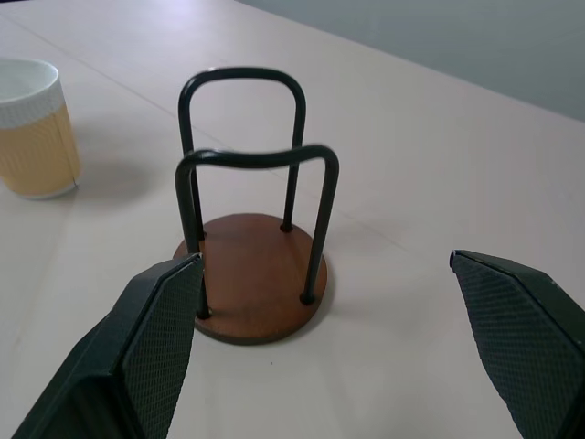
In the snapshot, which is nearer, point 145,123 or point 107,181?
point 107,181

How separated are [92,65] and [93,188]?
0.894ft

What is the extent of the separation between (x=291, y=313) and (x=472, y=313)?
5.58 inches

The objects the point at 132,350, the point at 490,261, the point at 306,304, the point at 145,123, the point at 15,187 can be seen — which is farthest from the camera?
the point at 145,123

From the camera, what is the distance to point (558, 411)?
0.208 feet

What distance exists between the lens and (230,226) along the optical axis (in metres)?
0.272

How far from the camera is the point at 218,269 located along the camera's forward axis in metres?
0.241

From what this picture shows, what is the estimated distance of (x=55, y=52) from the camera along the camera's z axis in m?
0.499

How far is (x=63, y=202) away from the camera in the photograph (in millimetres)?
282

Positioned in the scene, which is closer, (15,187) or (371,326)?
(371,326)

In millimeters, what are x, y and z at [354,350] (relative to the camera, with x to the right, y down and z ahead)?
(39, 79, 215)

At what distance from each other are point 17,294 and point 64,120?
13.1 centimetres

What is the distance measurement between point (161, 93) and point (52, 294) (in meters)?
0.288

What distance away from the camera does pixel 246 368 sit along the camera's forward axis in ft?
0.656

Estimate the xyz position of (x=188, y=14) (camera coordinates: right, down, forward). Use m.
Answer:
(-0.190, -0.390, 0.684)

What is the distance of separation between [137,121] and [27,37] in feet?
1.026

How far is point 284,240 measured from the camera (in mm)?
267

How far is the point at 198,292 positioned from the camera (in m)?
0.099

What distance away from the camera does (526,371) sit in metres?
0.070

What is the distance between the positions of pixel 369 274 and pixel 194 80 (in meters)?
0.171

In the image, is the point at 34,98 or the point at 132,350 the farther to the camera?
the point at 34,98

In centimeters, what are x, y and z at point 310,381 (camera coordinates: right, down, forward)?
(1.2, 9.1, 19.9)

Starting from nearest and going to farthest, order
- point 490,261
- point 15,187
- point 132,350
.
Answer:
1. point 132,350
2. point 490,261
3. point 15,187
